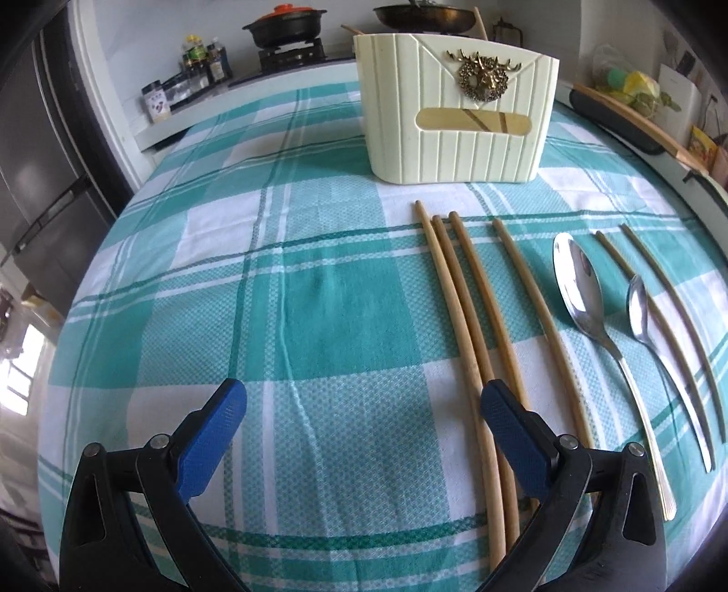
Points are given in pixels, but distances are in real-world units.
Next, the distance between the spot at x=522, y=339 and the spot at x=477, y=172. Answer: 0.149 m
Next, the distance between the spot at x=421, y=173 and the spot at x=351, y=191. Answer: 0.059 m
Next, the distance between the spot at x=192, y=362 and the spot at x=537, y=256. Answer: 0.226 m
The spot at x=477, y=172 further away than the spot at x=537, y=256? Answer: yes
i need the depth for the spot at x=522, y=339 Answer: 0.129 m
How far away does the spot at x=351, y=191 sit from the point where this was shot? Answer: 0.216 m
